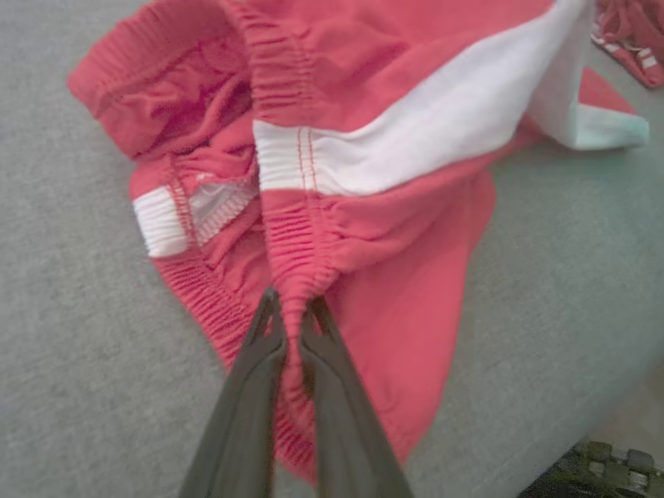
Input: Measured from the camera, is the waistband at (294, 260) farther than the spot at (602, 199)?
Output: No
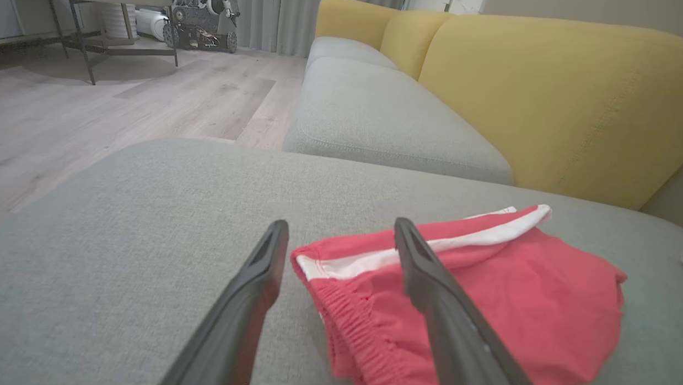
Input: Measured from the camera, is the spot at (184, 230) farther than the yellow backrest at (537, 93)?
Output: No
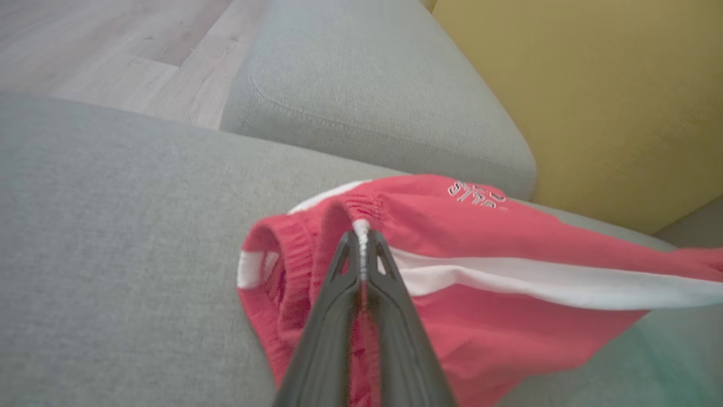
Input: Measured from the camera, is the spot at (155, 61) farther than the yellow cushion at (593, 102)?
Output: Yes
